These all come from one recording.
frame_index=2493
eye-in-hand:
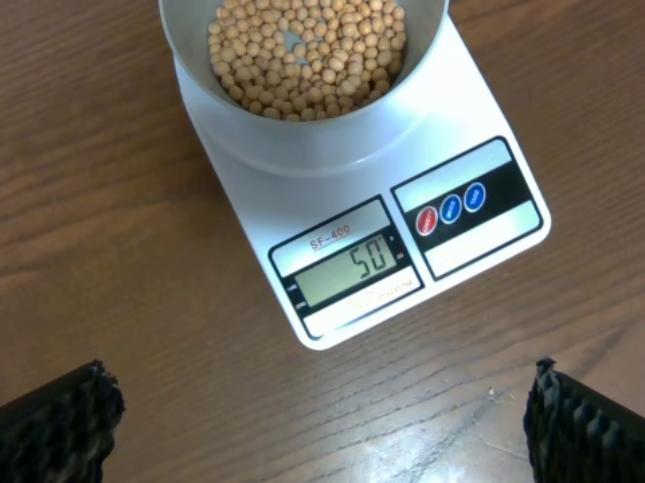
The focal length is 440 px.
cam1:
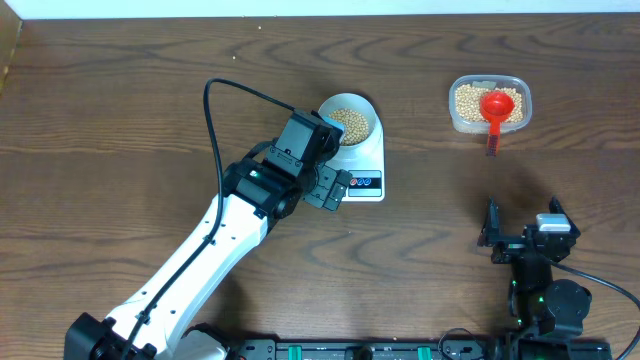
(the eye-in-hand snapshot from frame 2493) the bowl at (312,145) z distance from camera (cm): 21
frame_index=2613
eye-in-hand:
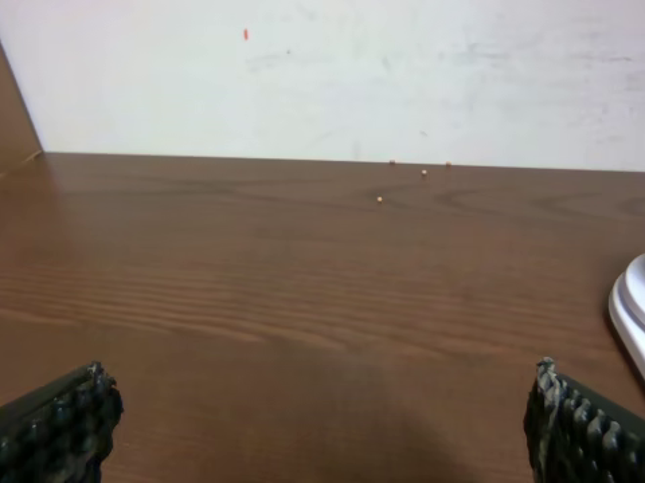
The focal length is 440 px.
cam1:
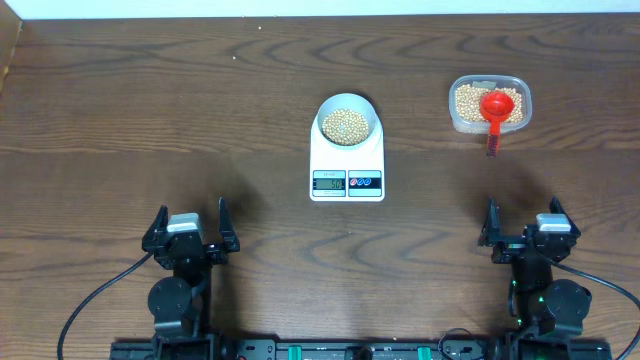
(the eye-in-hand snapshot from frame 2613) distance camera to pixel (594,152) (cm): 56
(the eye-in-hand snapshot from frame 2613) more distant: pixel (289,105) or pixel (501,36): pixel (289,105)
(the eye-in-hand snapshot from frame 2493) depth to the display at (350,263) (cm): 23
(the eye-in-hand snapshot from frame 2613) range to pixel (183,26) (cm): 55
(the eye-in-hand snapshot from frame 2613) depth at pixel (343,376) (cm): 30
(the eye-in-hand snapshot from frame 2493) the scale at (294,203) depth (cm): 23
